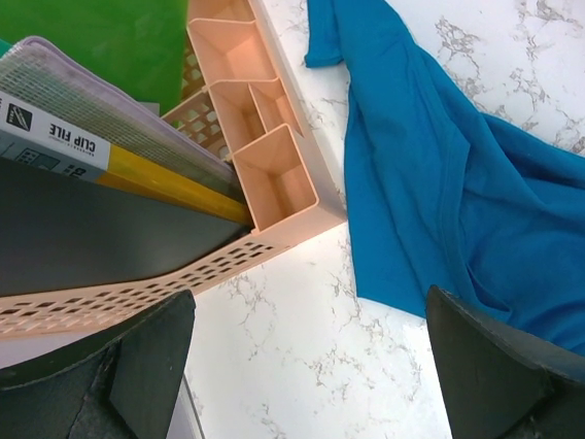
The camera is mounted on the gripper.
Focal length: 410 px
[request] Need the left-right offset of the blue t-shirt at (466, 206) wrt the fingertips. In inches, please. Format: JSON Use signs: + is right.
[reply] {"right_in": 6}
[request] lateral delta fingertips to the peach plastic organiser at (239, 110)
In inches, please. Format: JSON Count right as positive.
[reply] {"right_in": -3}
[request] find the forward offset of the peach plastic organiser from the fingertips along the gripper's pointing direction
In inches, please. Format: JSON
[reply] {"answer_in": 12}
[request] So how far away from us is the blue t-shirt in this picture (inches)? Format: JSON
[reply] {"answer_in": 15}
